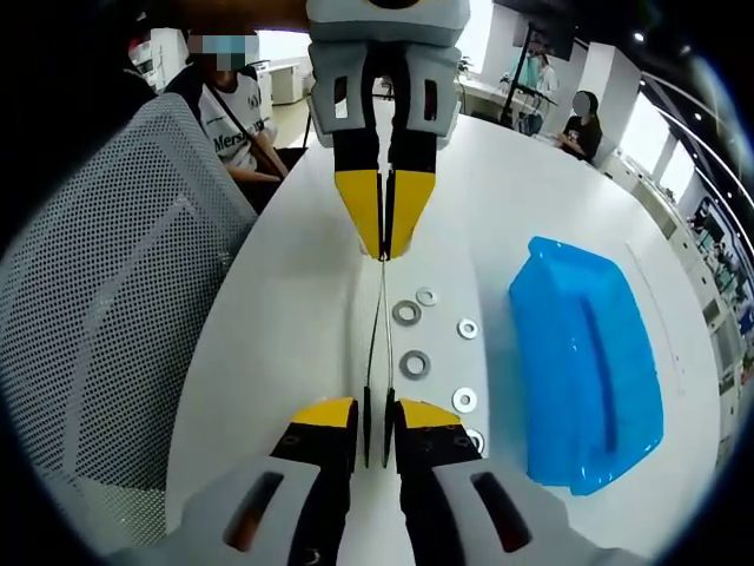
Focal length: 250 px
Input: Would you mind estimating how wide one of the washers is? A rough figure will do.
Output: 2 centimeters
Input: Could you estimate how far the washers is from the camera? A rough figure will do.
Output: 15 centimeters
Input: What distance separates the tweezers from the camera? A rough figure will do.
Output: 16 centimeters
